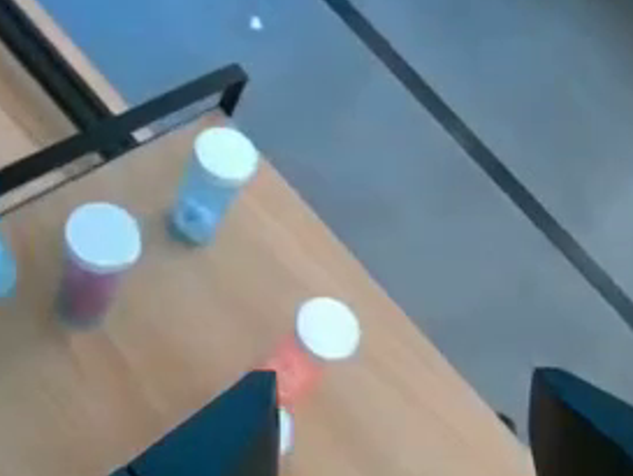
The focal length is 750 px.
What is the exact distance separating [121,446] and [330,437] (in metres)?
0.09

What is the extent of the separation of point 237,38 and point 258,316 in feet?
5.47

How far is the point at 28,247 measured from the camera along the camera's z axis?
33.3 centimetres

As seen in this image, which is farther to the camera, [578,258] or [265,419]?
[578,258]

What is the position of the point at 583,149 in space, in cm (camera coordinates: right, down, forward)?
(80.2, -26.2, 223.1)

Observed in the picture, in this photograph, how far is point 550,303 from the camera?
73.63 inches

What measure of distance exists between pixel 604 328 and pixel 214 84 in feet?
5.71

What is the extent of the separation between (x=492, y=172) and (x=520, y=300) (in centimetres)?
38.0

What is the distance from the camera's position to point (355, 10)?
2.15 metres

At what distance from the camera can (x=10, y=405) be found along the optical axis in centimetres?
29.5

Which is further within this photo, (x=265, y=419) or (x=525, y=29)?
(x=525, y=29)

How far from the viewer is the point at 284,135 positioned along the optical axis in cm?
182.7

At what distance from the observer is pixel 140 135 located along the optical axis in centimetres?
38.6

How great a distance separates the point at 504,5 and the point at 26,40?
215.0cm

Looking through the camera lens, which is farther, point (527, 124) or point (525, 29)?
point (525, 29)

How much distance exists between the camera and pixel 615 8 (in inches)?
106.61

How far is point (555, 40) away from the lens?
2461mm

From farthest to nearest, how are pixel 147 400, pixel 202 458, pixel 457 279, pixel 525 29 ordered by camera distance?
1. pixel 525 29
2. pixel 457 279
3. pixel 147 400
4. pixel 202 458

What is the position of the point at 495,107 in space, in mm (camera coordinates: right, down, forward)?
(519, -373, 2170)

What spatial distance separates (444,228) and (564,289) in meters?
0.36

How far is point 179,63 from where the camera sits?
1.82 m

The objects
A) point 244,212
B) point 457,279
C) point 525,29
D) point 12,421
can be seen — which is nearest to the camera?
point 12,421

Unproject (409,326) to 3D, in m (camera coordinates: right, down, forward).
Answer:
(0.049, 0.046, 0.391)
